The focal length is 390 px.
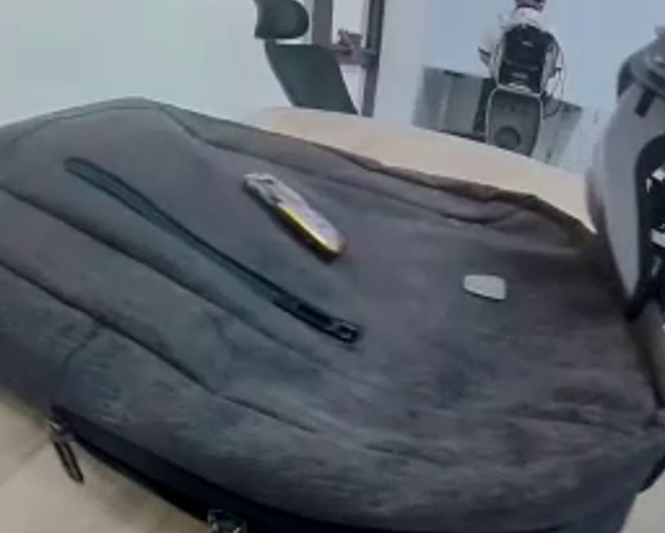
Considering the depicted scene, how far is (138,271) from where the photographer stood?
15.3 cm

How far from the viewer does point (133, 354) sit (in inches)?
5.02

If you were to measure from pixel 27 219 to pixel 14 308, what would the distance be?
0.151 feet

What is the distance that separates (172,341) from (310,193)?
176 mm

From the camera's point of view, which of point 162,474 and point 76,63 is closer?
point 162,474

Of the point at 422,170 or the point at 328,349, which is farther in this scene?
the point at 422,170

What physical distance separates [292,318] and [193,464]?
0.273ft

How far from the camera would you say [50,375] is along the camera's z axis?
0.11 m

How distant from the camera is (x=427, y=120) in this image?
9.832 ft

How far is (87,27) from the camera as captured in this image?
2.393 feet

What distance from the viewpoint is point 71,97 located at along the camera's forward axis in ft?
2.41

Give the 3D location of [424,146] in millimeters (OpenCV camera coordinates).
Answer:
(163, -208, 732)

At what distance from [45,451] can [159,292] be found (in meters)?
0.09

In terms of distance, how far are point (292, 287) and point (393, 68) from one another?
281.3 cm

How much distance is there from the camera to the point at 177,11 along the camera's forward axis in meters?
0.95

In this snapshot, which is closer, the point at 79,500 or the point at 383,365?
the point at 79,500

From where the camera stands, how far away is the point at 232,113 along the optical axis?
123.7cm

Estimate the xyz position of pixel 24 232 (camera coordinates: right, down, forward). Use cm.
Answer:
(-12.8, -2.2, 13.7)

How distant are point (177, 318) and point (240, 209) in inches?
3.88

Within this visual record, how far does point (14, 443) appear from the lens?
0.12 m

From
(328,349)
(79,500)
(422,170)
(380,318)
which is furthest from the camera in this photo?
(422,170)

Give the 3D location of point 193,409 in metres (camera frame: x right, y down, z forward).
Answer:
(-0.046, 0.048, 0.122)

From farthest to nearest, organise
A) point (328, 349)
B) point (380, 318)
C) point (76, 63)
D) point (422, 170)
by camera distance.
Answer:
point (76, 63) → point (422, 170) → point (380, 318) → point (328, 349)
